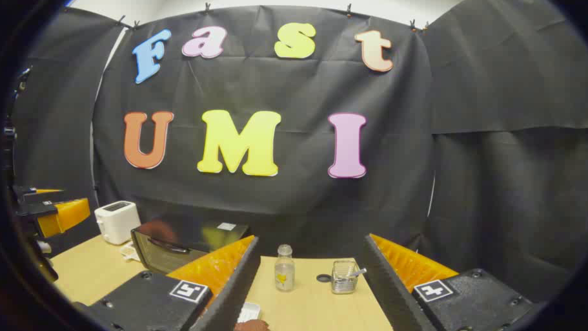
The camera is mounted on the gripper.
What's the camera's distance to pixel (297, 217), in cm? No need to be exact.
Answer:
Around 86 cm.
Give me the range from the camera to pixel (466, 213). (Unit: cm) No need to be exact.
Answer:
Depth: 57 cm.
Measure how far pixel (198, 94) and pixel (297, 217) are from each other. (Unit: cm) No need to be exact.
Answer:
It's about 77 cm.
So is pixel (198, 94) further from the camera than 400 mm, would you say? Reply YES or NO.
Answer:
YES.
